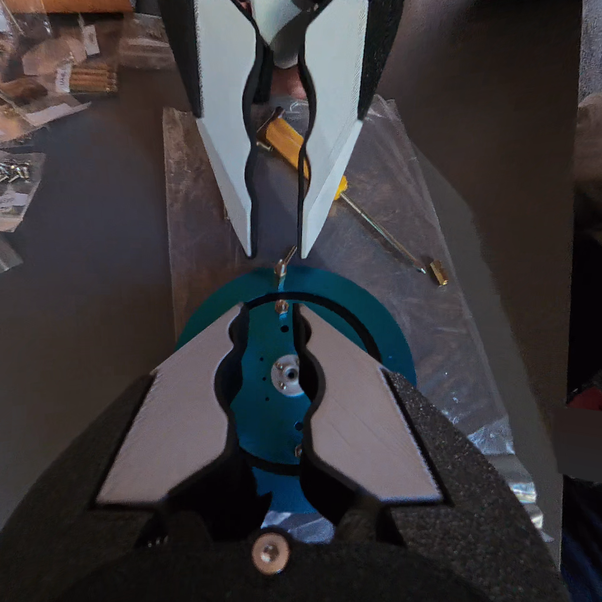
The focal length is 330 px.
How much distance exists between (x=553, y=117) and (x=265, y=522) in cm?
34.0

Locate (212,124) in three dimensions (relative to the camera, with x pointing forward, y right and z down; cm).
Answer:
(15.2, -4.0, -7.5)

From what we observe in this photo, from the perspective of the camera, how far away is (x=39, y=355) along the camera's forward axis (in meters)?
0.177

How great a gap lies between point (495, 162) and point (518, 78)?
88 millimetres

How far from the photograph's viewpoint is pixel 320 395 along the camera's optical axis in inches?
3.43

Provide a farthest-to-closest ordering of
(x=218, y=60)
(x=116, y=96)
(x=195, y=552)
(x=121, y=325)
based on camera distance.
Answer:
(x=116, y=96) → (x=121, y=325) → (x=218, y=60) → (x=195, y=552)

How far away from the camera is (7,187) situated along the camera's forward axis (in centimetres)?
21.9

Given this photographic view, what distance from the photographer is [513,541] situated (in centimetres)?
5.5

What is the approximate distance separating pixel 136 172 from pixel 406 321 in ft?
0.674

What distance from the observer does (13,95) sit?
236 mm

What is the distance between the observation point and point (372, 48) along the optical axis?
0.149 meters

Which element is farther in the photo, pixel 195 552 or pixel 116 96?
pixel 116 96

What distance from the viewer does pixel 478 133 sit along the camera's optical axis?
0.269m

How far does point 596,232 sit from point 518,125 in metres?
0.220

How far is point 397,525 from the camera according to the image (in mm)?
57

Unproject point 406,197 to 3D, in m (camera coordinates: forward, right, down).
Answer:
(0.240, 0.069, -0.067)

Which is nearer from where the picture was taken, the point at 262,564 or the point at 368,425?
the point at 262,564

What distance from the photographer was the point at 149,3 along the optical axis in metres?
0.305

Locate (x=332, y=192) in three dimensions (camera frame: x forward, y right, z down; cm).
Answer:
(16.7, 1.4, -4.9)

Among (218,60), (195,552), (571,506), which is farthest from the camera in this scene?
(571,506)

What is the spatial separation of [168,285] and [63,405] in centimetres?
8.9

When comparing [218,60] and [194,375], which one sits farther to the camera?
[218,60]

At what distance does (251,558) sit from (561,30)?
43.5cm
